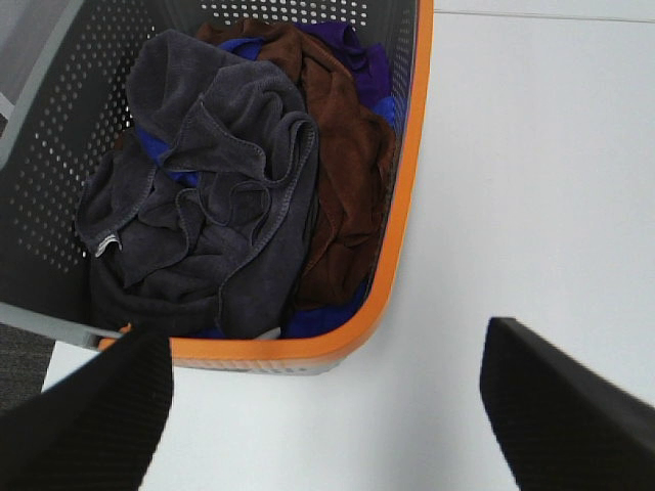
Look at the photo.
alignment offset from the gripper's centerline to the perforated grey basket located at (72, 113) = left by 19 cm; up by 1 cm
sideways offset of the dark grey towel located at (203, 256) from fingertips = left by 9 cm
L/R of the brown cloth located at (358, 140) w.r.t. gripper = right
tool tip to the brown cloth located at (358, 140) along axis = 31 cm
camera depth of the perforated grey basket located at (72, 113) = 40 cm
